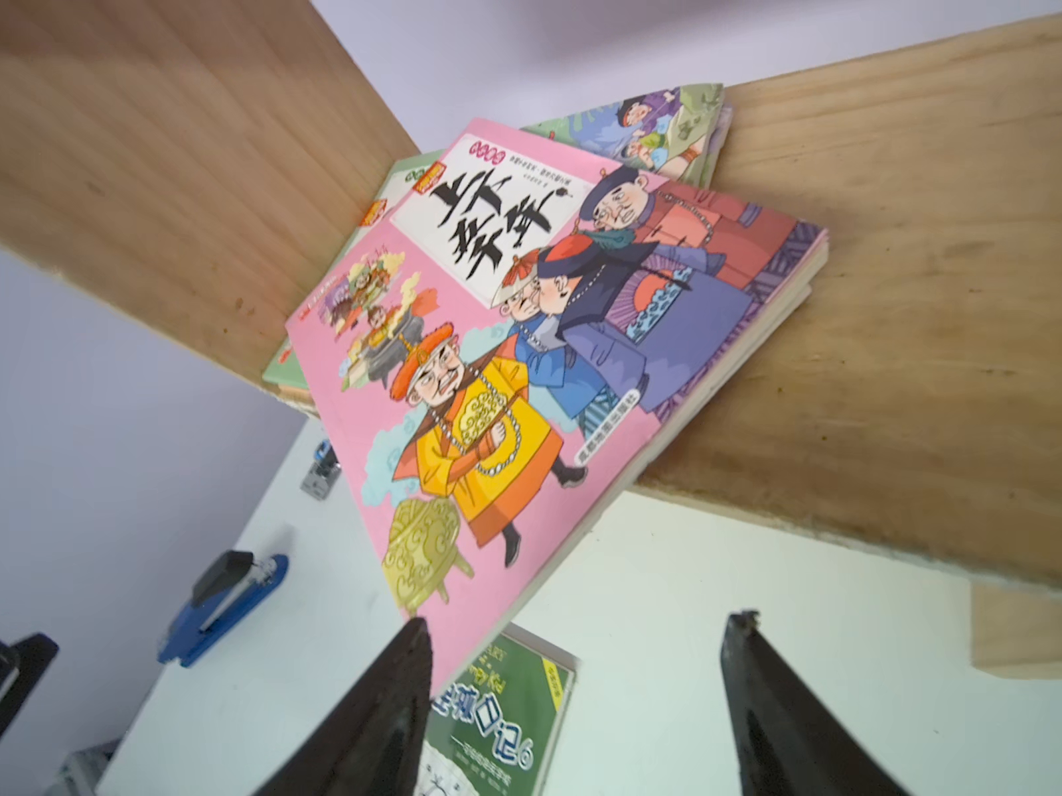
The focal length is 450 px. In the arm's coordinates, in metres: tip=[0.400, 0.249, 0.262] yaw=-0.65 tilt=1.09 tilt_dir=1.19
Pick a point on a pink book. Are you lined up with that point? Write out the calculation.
Pink book: pixel (497, 359)
Spot straight below the gripper: (640, 655)
Gap right in the picture: about -0.039 m
Gap up in the picture: about 0.091 m
Picture right, in the arm's axes = (cos(yaw), sin(yaw)) = (cos(-0.65), sin(-0.65)) = (0.796, -0.605)
Picture up, in the arm's axes = (-sin(yaw), cos(yaw)) = (0.605, 0.796)
Move = gap right * picture right + gap up * picture up = -0.039 * (0.796, -0.605) + 0.091 * (0.605, 0.796) = (0.024, 0.096) m
Goal = tip + move = (0.400, 0.249) + (0.024, 0.096) = (0.424, 0.345) m
Distance to move = sqrt(0.024^2 + 0.096^2) = 0.099 m
Lined up (within 0.02 m)? 0.099 >= 0.02, so no
